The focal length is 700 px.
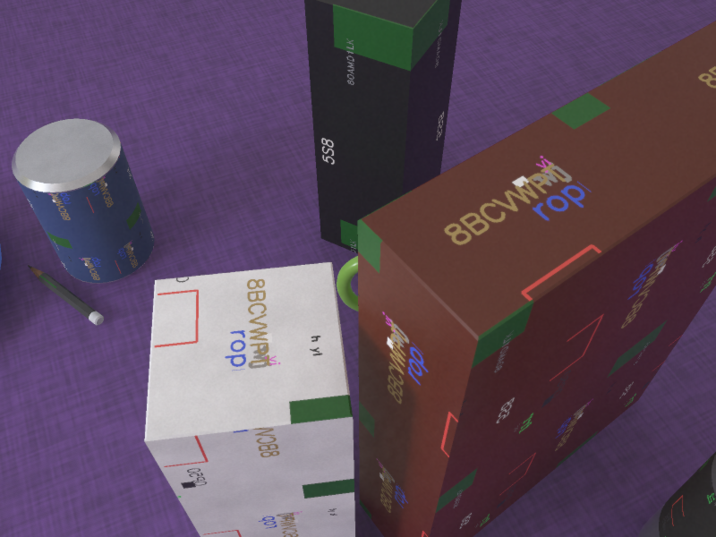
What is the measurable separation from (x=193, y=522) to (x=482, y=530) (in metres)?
0.198

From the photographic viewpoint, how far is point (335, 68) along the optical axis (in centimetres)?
43.4

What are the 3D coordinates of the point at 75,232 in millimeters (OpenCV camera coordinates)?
(-201, -26, 497)

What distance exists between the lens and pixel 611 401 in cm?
41.8

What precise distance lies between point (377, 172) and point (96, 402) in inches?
9.98

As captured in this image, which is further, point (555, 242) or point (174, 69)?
point (174, 69)

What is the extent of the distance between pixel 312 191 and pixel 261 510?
345 mm

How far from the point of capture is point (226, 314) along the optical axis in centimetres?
27.7

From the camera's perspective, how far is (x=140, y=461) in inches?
18.11

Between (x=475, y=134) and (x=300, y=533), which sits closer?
(x=300, y=533)

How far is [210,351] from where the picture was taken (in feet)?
0.876

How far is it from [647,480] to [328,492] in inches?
9.83

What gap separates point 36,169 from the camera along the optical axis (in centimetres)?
47.2

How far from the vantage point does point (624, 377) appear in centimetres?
39.0

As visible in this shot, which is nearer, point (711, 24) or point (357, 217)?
point (711, 24)

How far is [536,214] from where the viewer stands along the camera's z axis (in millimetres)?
229

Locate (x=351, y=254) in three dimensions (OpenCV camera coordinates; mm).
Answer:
(-5, -11, 567)
